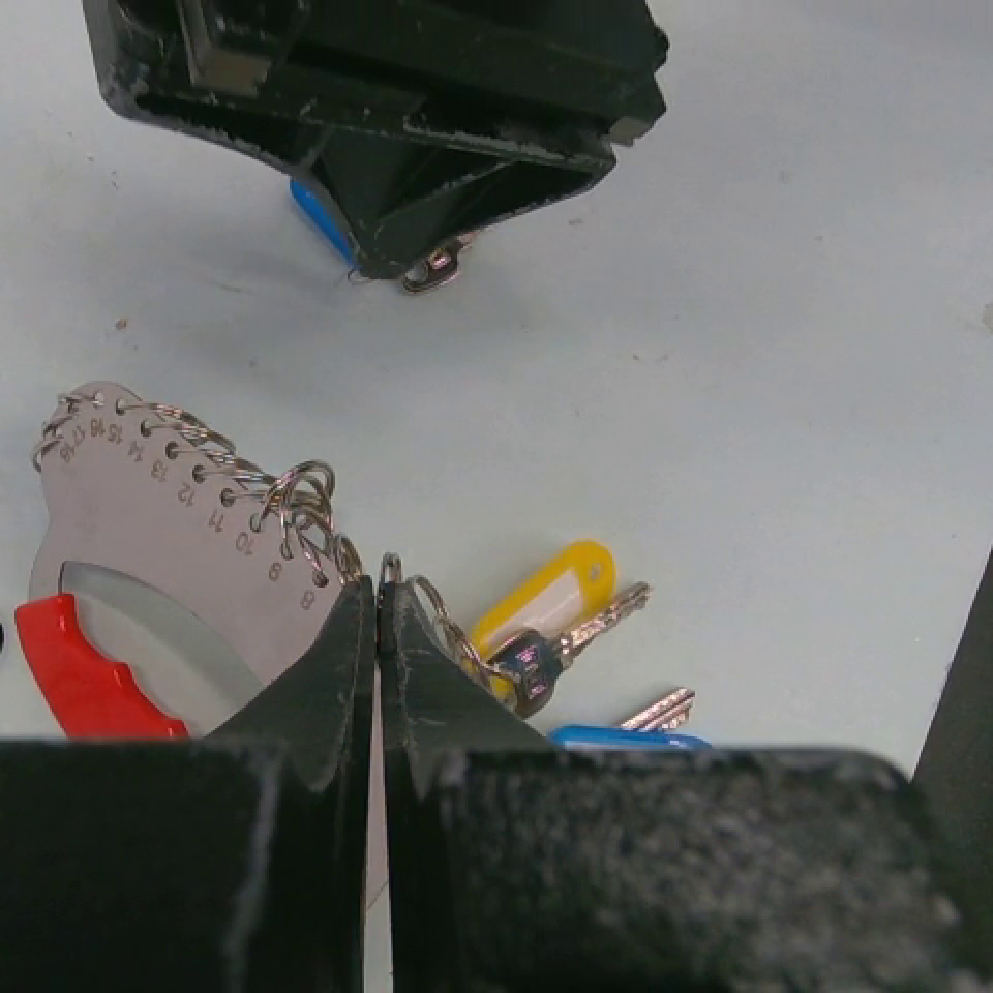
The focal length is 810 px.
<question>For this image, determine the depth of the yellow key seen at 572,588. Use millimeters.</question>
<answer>201 mm</answer>
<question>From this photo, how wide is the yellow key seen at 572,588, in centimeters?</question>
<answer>1.5 cm</answer>
